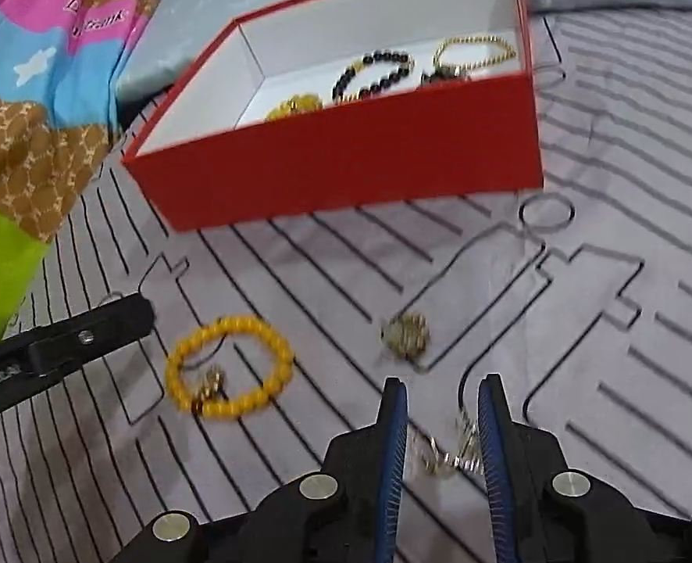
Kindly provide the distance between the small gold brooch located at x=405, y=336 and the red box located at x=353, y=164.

8.7 centimetres

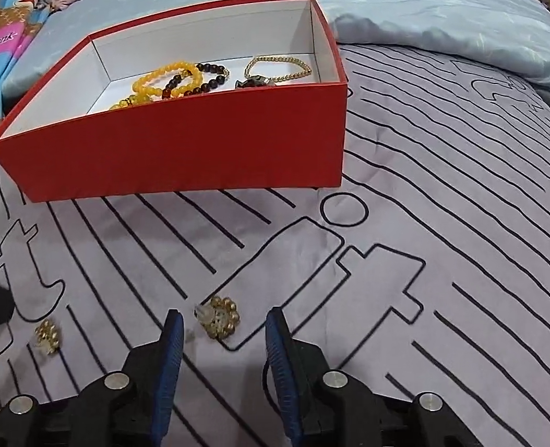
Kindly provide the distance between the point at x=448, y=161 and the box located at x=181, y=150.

16.4 centimetres

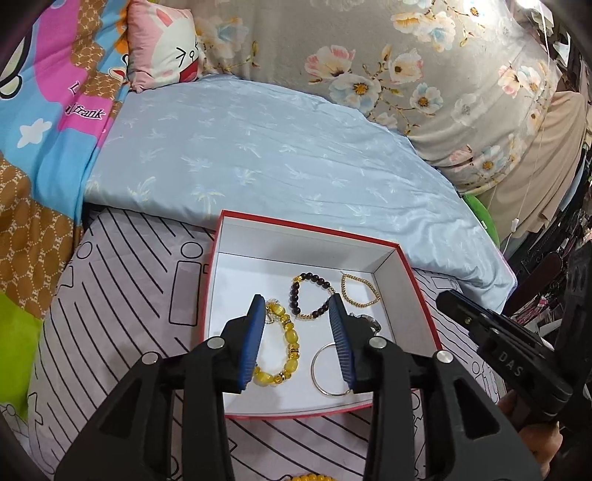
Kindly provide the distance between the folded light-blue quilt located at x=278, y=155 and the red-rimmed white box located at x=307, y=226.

21.2 centimetres

